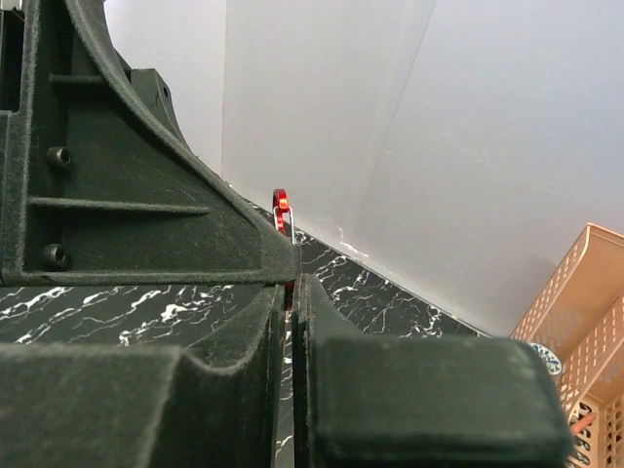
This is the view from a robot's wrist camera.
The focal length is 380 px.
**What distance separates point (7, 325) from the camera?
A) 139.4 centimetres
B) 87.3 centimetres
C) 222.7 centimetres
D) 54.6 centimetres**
D

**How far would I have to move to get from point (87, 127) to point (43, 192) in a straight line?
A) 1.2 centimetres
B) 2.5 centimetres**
B

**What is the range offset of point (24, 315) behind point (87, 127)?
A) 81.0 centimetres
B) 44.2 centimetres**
B

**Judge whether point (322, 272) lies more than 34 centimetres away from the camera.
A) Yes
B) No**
A

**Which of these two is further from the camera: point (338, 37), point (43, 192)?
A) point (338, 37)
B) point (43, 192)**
A

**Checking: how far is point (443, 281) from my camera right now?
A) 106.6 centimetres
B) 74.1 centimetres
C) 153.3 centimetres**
B

